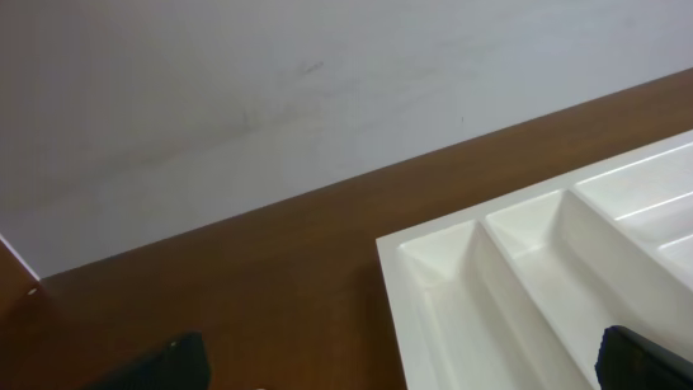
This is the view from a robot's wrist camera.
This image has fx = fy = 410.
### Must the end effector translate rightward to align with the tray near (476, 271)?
yes

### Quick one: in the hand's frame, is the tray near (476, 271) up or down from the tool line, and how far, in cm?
13.7 centimetres down

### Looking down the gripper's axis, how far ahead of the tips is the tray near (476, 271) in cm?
22.5 centimetres

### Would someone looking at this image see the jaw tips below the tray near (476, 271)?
yes

